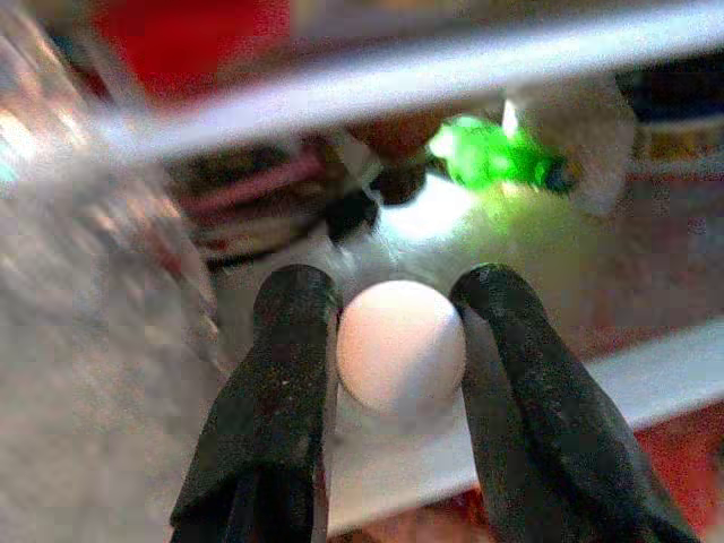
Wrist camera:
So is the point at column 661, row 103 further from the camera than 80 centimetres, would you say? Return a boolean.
false
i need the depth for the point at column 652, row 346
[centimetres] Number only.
31.3
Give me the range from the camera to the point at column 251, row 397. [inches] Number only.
2.5
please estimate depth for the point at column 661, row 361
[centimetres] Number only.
28.3
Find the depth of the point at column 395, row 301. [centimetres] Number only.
8.9
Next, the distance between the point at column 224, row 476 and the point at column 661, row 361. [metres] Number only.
0.305
